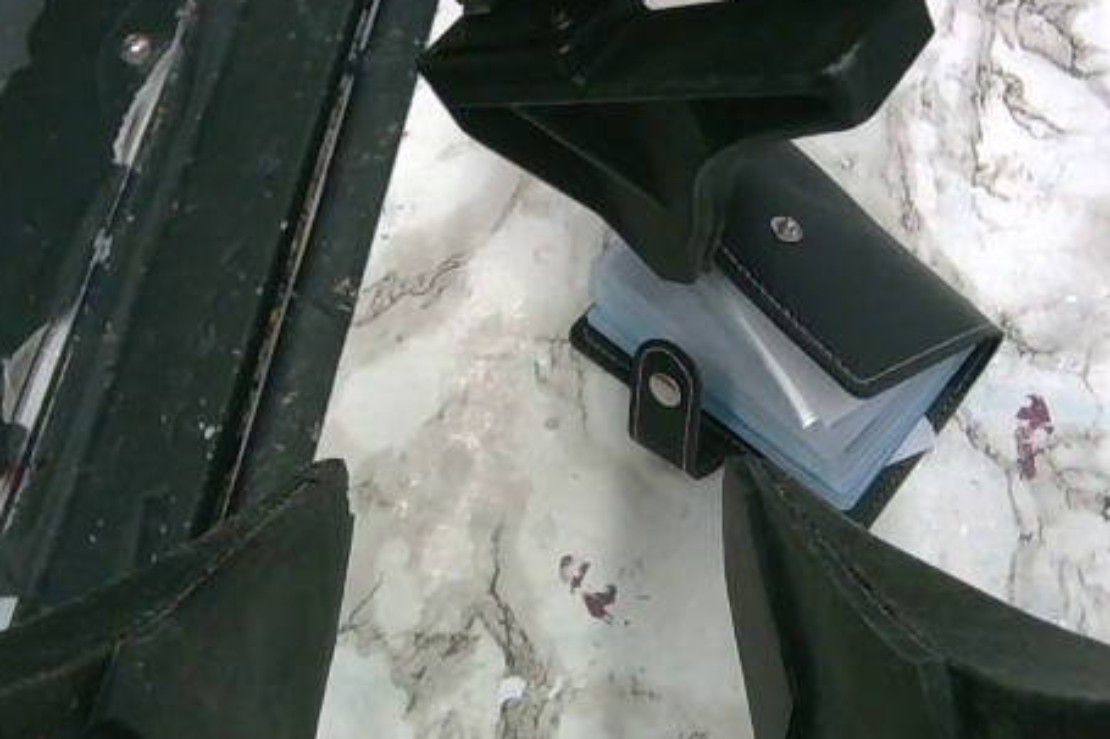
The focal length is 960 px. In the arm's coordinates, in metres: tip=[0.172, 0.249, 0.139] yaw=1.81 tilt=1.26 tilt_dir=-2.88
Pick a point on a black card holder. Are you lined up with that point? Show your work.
Black card holder: at (808, 257)
Spot straight below the gripper: (589, 607)
Offset right in the image ≈ 0.062 m
Offset up in the image ≈ 0.080 m
Image right, in the arm's axes = (cos(yaw), sin(yaw)) = (cos(1.81), sin(1.81)) = (-0.237, 0.972)
Image up, in the arm's axes = (-sin(yaw), cos(yaw)) = (-0.972, -0.237)
Move = offset right · image right + offset up · image up = 0.062 · (-0.237, 0.972) + 0.080 · (-0.972, -0.237) = (-0.092, 0.041) m
Goal = tip + move = (0.172, 0.249) + (-0.092, 0.041) = (0.080, 0.290) m
Length of the move = √((-0.092)² + 0.041²) = 0.101 m
Lined up (within 0.02 m)? 0.101 ≥ 0.02, so no
